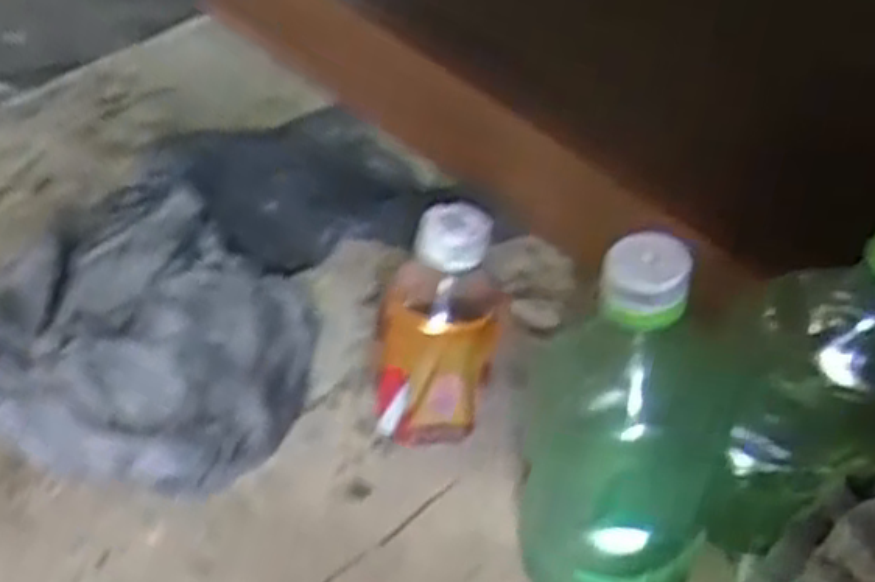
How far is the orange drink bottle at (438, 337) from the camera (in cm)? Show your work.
Opposite edges: (460, 201), (419, 445)
Real size ~ 12.6 cm
Apparent size = sqrt((460 - 419)**2 + (445 - 201)**2) = 247 px
Focal length ~ 1080 px
Distance from the camera = focal length * real size / apparent size = 1080 * 12.6 / 247 = 55.1 cm
